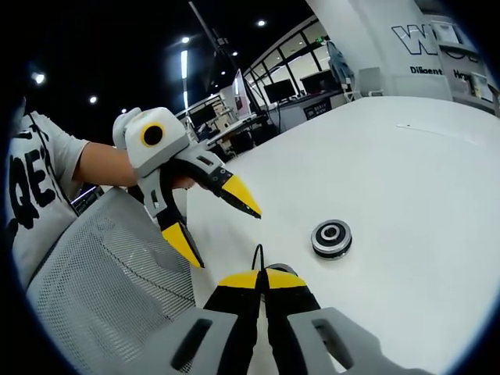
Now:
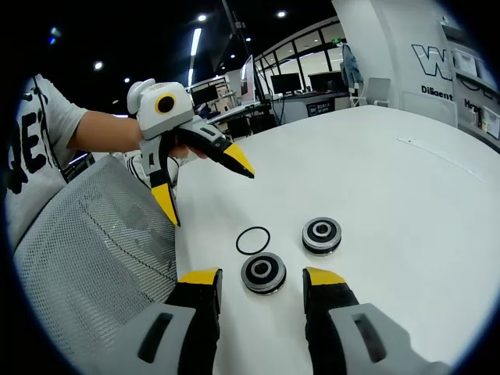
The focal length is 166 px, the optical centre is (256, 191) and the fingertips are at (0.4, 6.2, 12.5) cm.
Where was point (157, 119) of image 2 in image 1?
[148, 154]
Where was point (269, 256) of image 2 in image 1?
[279, 267]
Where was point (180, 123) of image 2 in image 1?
[176, 152]
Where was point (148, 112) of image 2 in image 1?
[135, 148]
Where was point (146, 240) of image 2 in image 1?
[164, 266]
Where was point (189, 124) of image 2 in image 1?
[185, 152]
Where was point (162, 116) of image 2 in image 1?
[152, 150]
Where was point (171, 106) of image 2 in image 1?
[160, 136]
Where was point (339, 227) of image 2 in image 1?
[348, 227]
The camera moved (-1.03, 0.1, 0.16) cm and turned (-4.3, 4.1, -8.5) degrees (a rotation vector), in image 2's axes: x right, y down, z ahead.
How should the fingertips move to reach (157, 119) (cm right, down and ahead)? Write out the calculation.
In image 1: (148, 154)
Lens distortion: too large to triangulate
Depth ~ 16.4 cm
Right of the camera ~ -12.3 cm
Down from the camera ~ -8.9 cm
From the fingertips = (right, down, depth) - fingertips = (-12.3, -8.9, 16.4) - (0.4, 6.2, 12.5) = (-12.7, -15.1, 3.9) cm
If I closed now, would that point be between the fingertips? no
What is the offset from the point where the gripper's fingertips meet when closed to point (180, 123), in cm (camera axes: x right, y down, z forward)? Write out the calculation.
In image 1: (176, 152)
Lens distortion: too large to triangulate
Depth ~ 19.7 cm
Right of the camera ~ -10.5 cm
Down from the camera ~ -9.5 cm
From the fingertips = (right, down, depth) - fingertips = (-10.5, -9.5, 19.7) - (0.4, 6.2, 12.5) = (-10.9, -15.7, 7.2) cm
If I closed now, would that point be between the fingertips? no
